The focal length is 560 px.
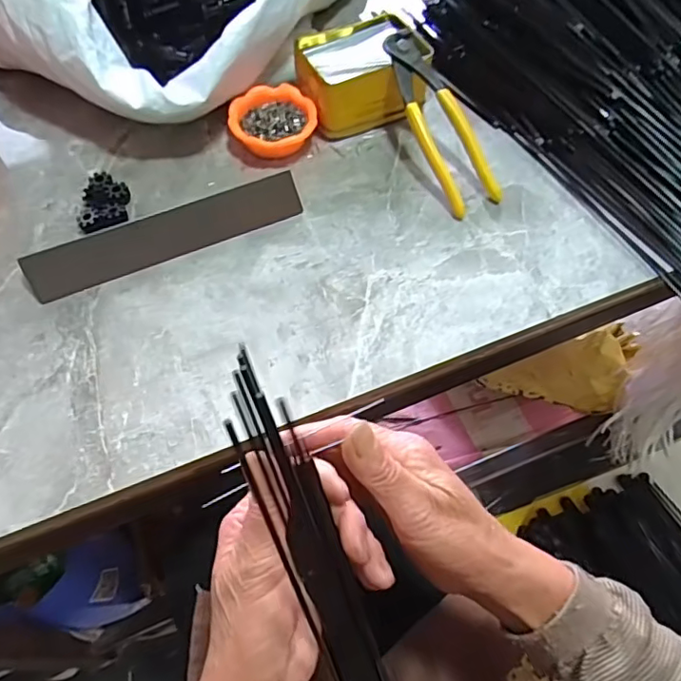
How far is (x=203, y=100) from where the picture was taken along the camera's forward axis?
46.7 cm

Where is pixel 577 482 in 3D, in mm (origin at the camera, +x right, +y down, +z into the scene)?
(503, 301, 1193)

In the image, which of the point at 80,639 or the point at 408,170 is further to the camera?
the point at 80,639

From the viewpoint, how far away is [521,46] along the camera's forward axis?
0.548 meters

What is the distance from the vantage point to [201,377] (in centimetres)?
39.7

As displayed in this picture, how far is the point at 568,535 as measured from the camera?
3.376 ft

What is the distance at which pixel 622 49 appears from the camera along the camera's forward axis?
523mm

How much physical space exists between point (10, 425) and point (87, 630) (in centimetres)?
61.4

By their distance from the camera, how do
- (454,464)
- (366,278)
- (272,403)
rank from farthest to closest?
(454,464) > (366,278) > (272,403)

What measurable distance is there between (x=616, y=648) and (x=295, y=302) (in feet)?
0.976

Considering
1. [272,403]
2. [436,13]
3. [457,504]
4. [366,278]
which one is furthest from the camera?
[436,13]

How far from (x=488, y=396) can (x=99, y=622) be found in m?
0.867

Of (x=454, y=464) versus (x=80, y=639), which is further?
(x=454, y=464)

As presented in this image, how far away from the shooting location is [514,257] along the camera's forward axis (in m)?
0.464

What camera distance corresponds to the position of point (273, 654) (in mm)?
283

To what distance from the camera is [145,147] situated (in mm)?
514

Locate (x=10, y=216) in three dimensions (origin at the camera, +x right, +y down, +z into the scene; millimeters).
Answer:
(-276, -104, 471)

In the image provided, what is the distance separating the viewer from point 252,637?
0.279 meters

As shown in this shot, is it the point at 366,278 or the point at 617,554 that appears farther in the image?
the point at 617,554

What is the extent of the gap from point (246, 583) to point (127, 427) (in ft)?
0.482

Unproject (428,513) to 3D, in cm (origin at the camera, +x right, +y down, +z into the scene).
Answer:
(4.8, 9.4, 30.6)

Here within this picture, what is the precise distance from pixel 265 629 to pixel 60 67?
1.498 ft

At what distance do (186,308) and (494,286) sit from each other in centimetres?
24.0
